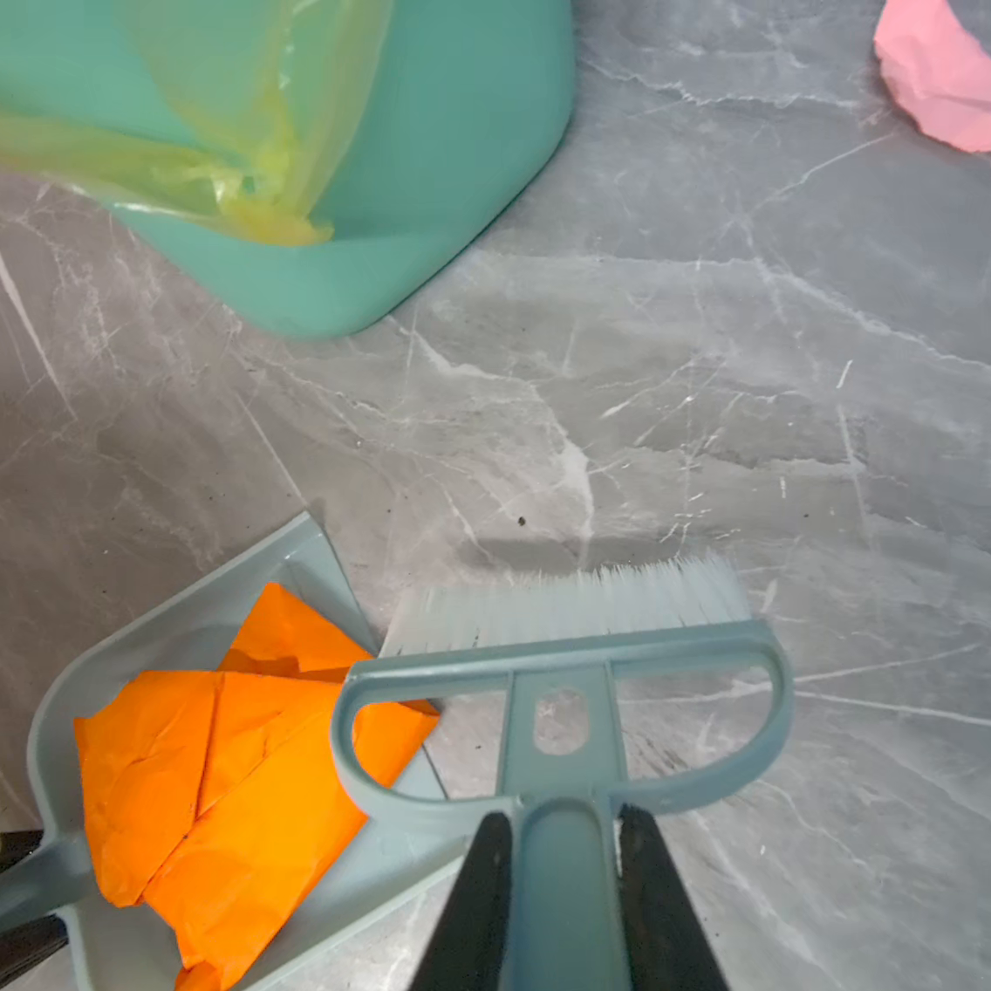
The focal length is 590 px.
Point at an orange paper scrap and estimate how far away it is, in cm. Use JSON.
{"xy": [222, 816], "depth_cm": 18.4}
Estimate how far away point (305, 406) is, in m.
0.250
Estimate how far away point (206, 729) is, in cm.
19.0
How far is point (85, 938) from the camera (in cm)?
18.1
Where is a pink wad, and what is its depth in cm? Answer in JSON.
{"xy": [967, 103], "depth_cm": 23.9}
